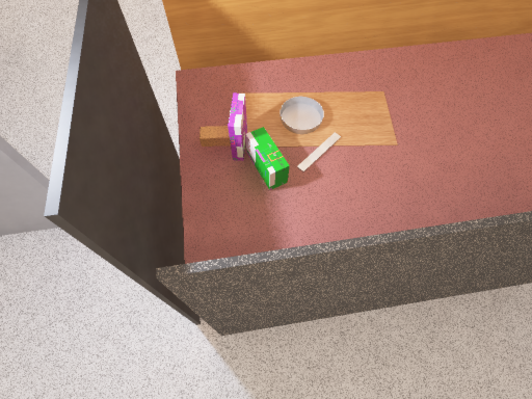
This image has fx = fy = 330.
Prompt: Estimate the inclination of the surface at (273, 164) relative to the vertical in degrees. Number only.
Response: 89

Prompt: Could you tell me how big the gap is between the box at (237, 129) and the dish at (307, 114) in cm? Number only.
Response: 11.2

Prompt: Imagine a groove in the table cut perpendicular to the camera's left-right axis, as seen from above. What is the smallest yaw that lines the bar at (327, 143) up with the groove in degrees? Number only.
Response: 43

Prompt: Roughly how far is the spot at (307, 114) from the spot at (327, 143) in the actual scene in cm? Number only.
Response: 13.5

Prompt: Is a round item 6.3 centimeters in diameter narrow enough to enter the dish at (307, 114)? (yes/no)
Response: Yes.

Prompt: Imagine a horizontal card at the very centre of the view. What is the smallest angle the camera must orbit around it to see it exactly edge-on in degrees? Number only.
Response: 62

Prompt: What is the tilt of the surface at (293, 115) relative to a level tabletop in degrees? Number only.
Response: 0

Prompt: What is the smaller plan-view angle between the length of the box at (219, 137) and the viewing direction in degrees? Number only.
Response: 87

